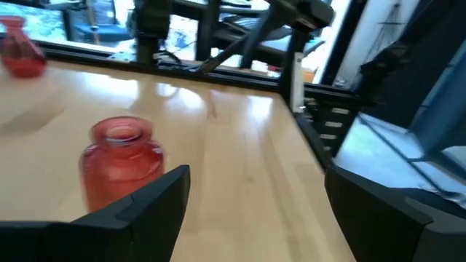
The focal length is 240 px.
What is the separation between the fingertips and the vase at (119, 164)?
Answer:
around 96 millimetres
